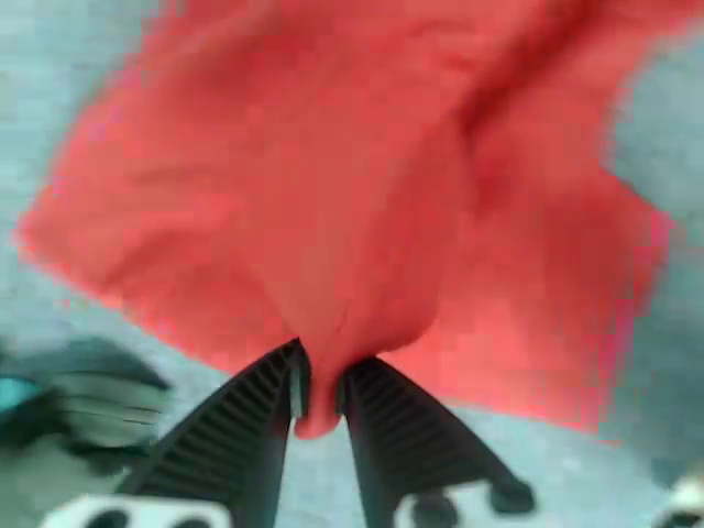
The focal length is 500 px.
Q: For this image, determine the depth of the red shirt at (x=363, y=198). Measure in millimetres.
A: 187
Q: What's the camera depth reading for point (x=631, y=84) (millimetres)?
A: 179
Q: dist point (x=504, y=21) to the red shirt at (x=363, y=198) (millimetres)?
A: 75
